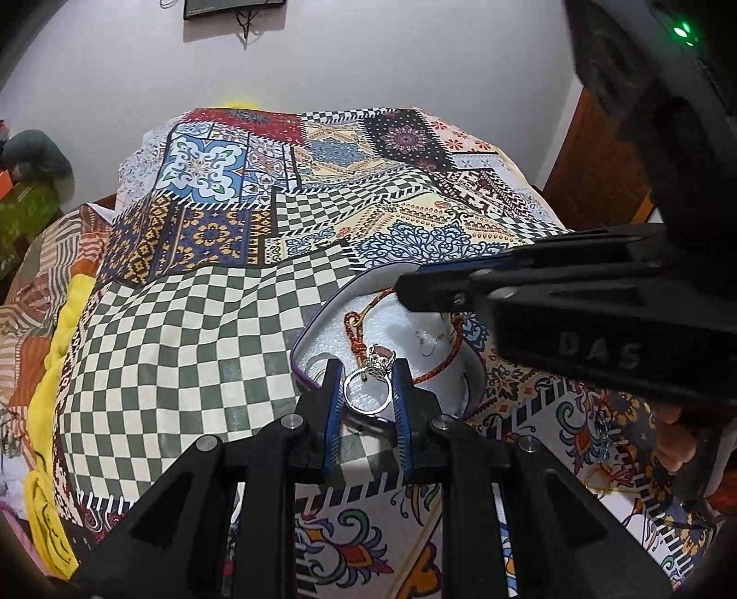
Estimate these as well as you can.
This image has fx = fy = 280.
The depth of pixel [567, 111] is 1.314 meters.
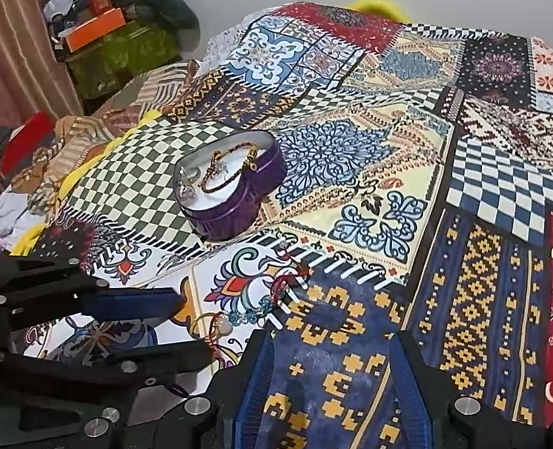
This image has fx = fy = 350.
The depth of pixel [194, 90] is 0.505 meters.
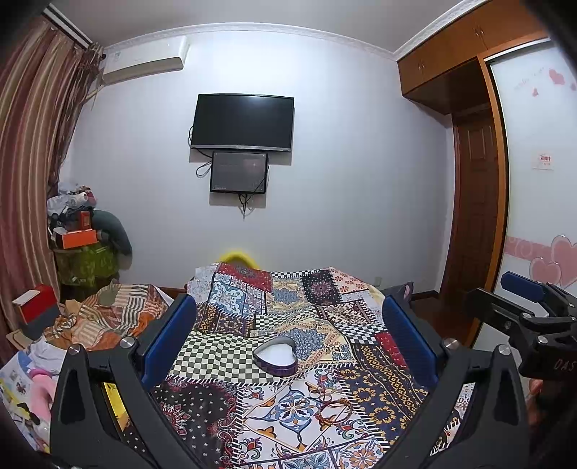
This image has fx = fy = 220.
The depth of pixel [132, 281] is 1.526 meters.
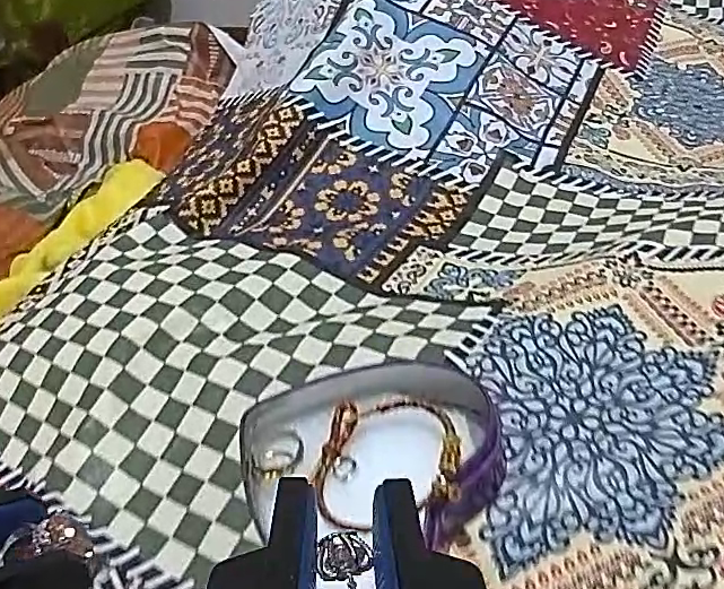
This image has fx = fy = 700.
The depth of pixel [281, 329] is 0.359 meters.
